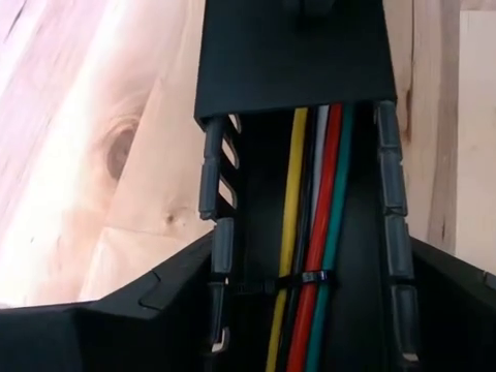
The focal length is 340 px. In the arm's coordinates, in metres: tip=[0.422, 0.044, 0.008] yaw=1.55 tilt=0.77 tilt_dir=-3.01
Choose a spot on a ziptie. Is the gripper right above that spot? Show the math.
Ziptie: at (293, 279)
Going straight down, the gripper lands at: (311, 247)
Offset right in the picture ≈ -0.006 m
Offset up in the picture ≈ -0.011 m
Picture right, in the arm's axes = (cos(yaw), sin(yaw)) = (cos(1.55), sin(1.55)) = (0.021, 1.000)
Picture up, in the arm's axes = (-sin(yaw), cos(yaw)) = (-1.000, 0.021)
Move = offset right · picture right + offset up · picture up = -0.006 · (0.021, 1.000) + (-0.011) · (-1.000, 0.021) = (0.011, -0.006) m
Target = tip + move = (0.422, 0.044) + (0.011, -0.006) = (0.433, 0.038) m
Distance to move = √(0.011² + (-0.006)²) = 0.013 m
Lined up (within 0.02 m)? 0.013 < 0.02, so yes
